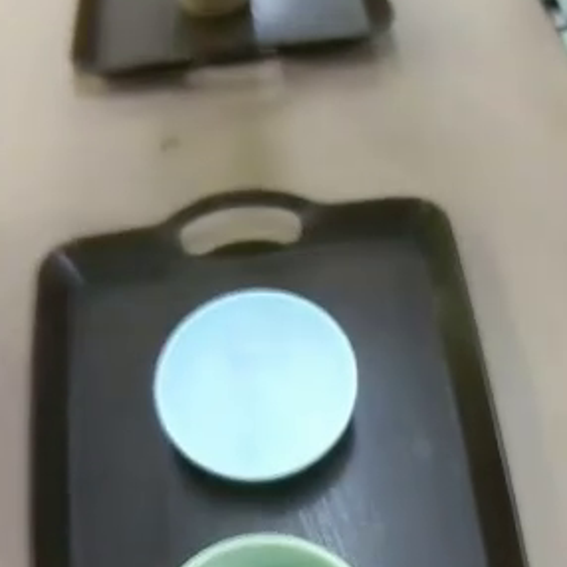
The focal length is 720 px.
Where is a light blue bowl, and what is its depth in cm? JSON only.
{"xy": [256, 371], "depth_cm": 40.4}
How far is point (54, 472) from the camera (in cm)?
42.6
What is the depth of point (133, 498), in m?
0.43
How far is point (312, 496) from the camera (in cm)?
42.8
